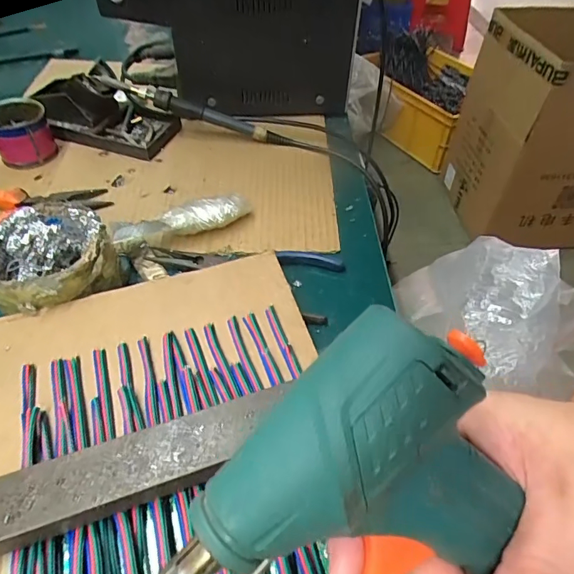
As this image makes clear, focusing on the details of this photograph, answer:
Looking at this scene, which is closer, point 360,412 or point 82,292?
point 360,412

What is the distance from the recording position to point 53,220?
0.343 metres

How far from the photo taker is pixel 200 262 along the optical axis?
366 millimetres

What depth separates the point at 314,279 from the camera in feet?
1.193

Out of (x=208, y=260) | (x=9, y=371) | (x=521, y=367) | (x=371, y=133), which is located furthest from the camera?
(x=371, y=133)

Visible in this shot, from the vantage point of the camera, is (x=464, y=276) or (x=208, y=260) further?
(x=464, y=276)

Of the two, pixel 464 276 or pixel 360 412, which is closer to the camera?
pixel 360 412

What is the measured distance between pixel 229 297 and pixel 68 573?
164 millimetres

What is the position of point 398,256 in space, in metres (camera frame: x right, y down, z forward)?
(0.346, -0.095, 1.401)

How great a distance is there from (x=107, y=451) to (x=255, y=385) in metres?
0.083

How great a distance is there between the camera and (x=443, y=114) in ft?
5.215

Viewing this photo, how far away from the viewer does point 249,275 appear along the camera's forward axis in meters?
0.307

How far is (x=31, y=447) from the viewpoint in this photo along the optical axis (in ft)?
0.754

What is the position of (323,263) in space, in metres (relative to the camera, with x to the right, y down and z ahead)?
(0.030, -0.019, 0.365)

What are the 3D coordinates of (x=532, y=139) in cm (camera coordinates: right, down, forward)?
(65.1, -39.1, 119.1)

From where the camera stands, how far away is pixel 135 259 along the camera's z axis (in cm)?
36.9

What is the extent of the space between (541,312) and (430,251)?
960 millimetres

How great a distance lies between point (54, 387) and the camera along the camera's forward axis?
254 millimetres

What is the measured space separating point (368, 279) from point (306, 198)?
0.103 meters

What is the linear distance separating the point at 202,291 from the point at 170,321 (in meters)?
0.030

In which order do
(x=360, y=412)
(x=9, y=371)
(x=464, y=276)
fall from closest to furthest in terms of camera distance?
(x=360, y=412) → (x=9, y=371) → (x=464, y=276)

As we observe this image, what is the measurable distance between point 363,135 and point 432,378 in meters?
1.762

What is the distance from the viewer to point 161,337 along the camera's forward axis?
0.276 metres
